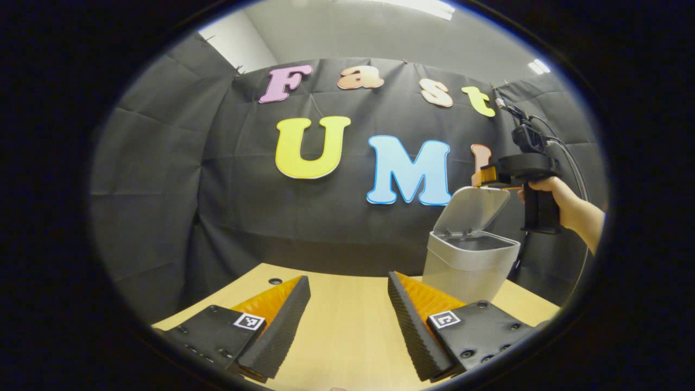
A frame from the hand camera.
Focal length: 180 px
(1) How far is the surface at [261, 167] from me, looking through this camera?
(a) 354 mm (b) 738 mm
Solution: b
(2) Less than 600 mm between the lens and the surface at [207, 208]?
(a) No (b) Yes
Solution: a
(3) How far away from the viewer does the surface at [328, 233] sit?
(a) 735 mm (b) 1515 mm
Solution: a
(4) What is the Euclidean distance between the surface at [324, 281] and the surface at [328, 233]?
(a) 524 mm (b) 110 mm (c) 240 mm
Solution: c
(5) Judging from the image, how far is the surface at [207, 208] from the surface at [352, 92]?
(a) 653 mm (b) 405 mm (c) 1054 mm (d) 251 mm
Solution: c
